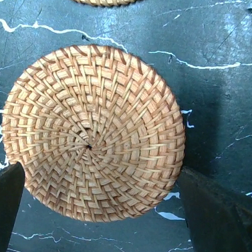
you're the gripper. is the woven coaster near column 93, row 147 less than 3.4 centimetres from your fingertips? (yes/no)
yes
